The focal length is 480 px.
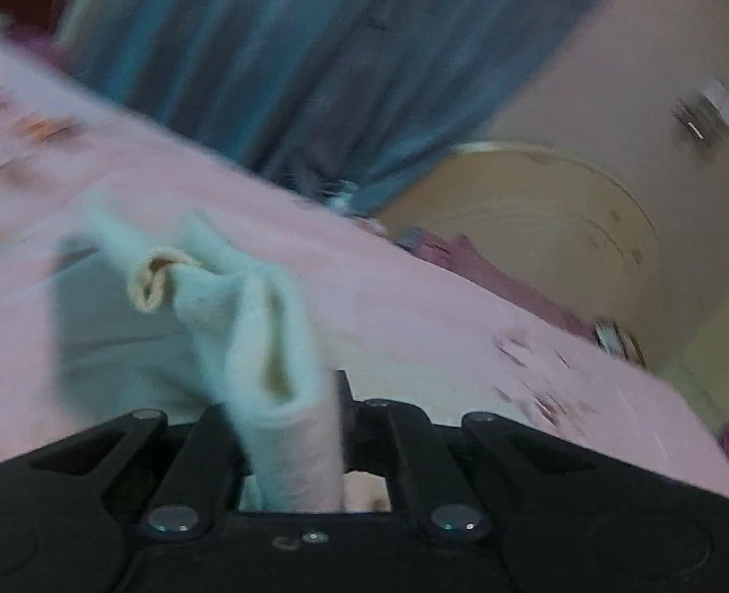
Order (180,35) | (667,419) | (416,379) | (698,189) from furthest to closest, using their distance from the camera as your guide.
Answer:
(698,189) > (180,35) > (667,419) > (416,379)

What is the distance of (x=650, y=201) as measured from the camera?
187.7 centimetres

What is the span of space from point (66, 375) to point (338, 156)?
4.846 feet

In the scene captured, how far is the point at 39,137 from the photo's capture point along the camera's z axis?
0.307 meters

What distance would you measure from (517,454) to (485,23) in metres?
1.650

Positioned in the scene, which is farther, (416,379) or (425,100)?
(425,100)

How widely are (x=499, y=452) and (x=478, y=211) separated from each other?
175.0 centimetres

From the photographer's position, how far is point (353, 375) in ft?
1.101

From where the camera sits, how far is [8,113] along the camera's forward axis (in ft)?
0.976

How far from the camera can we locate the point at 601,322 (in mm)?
2147

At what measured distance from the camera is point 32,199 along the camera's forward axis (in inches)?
10.30

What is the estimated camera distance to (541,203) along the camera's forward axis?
5.843 feet

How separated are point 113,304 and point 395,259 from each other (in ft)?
1.197

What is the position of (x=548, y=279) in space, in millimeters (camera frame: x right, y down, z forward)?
(796, -63, 1967)

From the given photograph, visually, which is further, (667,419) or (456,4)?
(456,4)

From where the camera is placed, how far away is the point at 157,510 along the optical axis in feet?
0.201

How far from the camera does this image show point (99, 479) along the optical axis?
6.5 cm

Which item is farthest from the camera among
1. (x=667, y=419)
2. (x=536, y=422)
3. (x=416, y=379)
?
(x=667, y=419)

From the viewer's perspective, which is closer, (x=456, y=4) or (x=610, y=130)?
(x=456, y=4)

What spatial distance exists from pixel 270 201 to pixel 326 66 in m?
1.102

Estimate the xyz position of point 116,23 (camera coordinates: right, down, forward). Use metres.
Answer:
(-0.776, -0.868, 1.198)

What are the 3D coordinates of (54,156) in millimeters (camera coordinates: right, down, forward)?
(-239, -107, 304)

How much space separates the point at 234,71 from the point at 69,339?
1395 mm
